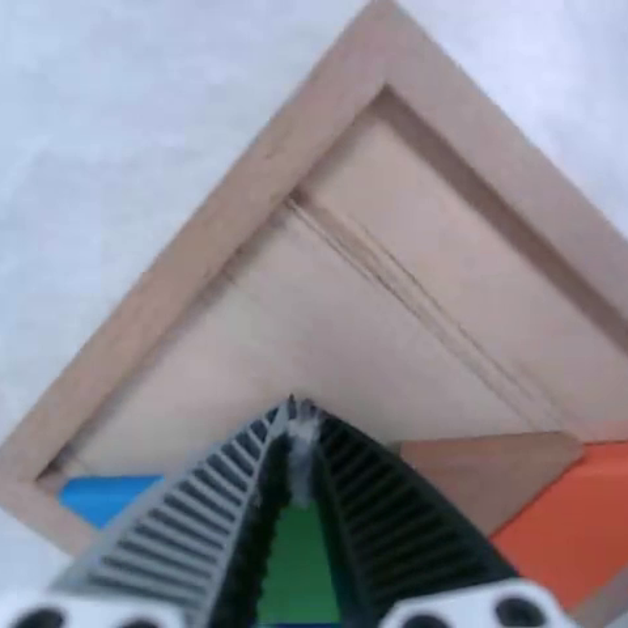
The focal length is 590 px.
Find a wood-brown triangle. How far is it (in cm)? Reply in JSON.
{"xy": [487, 470], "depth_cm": 12.1}
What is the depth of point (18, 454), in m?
0.13
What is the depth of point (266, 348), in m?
0.12
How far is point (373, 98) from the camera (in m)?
0.10
